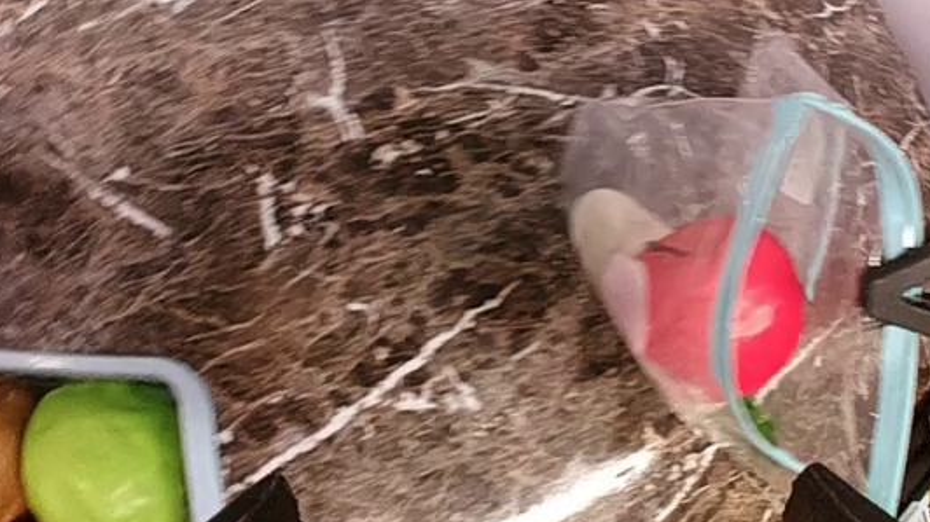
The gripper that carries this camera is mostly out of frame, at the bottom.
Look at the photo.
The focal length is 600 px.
Operator: Compute the lateral displacement of the green fruit at (102, 454) from the center of the fingertips.
(A) left by 15 cm
(B) right by 15 cm
Robot: A
Operator: How far to go forward till I'm level with the green fruit at (102, 454)?
(A) 2 cm
(B) 3 cm
(C) 5 cm
Robot: C
